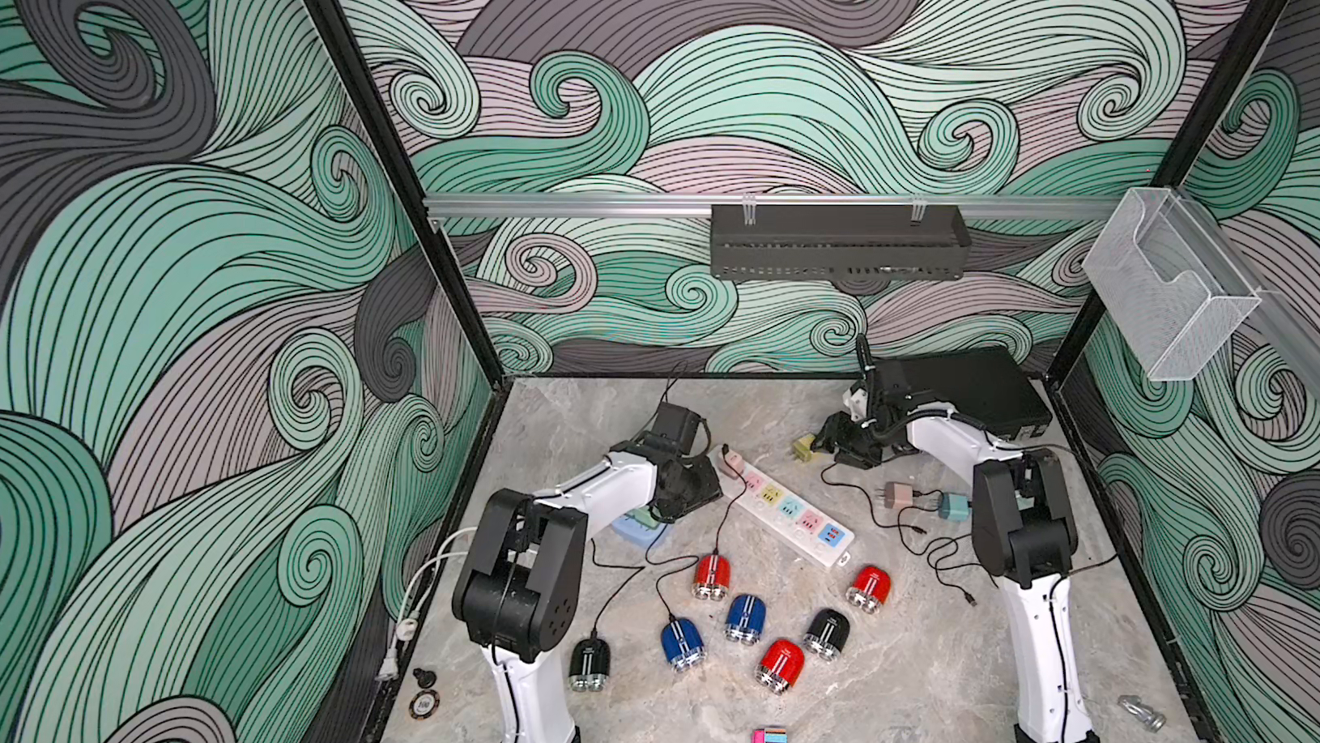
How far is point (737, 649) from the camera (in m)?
0.871
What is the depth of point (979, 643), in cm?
87.8
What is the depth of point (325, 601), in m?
0.785
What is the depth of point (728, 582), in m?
0.936
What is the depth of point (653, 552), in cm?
97.2
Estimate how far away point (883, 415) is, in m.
0.840
